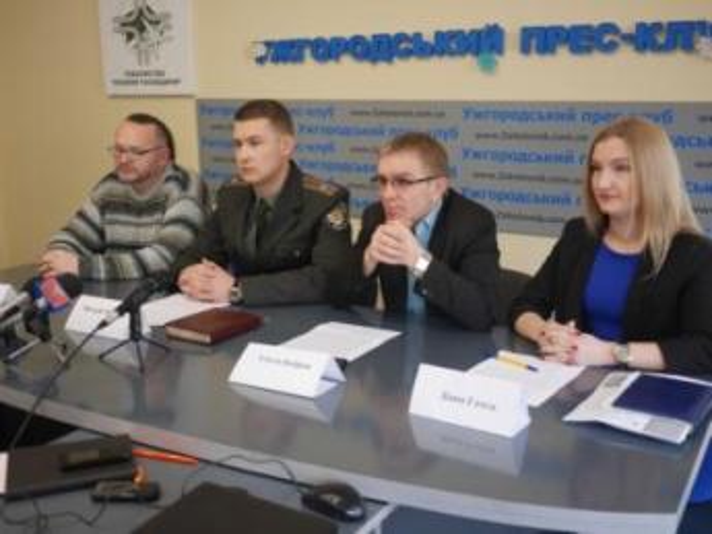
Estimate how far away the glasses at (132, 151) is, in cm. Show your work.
Edge pixels: (108, 149), (162, 149)
True size ≈ 18.1 cm
Size in pixels = 162 - 108 = 54 px
Focal length ≈ 820 px
Depth = focal length × true size / size in pixels = 820 × 18.1 / 54 = 274.9 cm
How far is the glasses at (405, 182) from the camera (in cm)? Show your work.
Edge pixels: (372, 178), (439, 178)
True size ≈ 18.3 cm
Size in pixels = 439 - 372 = 67 px
Depth = focal length × true size / size in pixels = 820 × 18.3 / 67 = 224.0 cm
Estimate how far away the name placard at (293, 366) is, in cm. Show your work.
Edge pixels: (236, 361), (345, 380)
True size ≈ 24.1 cm
Size in pixels = √((345 - 236)² + (380 - 361)²) = 111 px
Depth = focal length × true size / size in pixels = 820 × 24.1 / 111 = 178.0 cm
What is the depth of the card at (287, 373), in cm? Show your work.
Edge pixels: (236, 361), (345, 380)
True size ≈ 24.1 cm
Size in pixels = √((345 - 236)² + (380 - 361)²) = 111 px
Depth = focal length × true size / size in pixels = 820 × 24.1 / 111 = 178.0 cm
